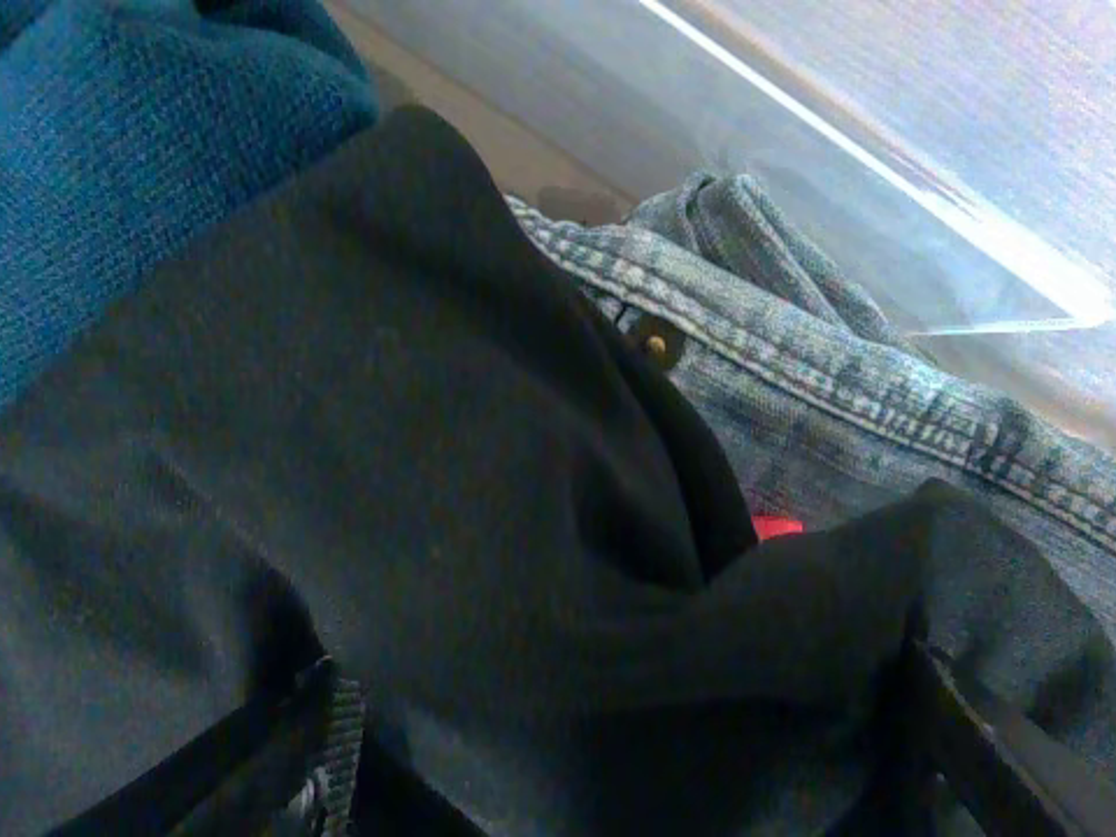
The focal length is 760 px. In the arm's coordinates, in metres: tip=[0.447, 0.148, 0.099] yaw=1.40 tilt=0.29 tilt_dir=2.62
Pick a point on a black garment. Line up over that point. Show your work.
Black garment: pixel (352, 461)
Where the gripper would land: (594, 692)
Offset right in the image ≈ -0.028 m
Offset up in the image ≈ 0.030 m
Image right, in the arm's axes = (cos(yaw), sin(yaw)) = (cos(1.40), sin(1.40)) = (0.170, 0.985)
Image up, in the arm's axes = (-sin(yaw), cos(yaw)) = (-0.985, 0.170)
Move = offset right × image right + offset up × image up = -0.028 × (0.170, 0.985) + 0.030 × (-0.985, 0.170) = (-0.034, -0.022) m
Goal = tip + move = (0.447, 0.148) + (-0.034, -0.022) = (0.413, 0.126) m
Length of the move = √((-0.034)² + (-0.022)²) = 0.040 m
Lined up already (within 0.02 m)? 0.040 ≥ 0.02, so no
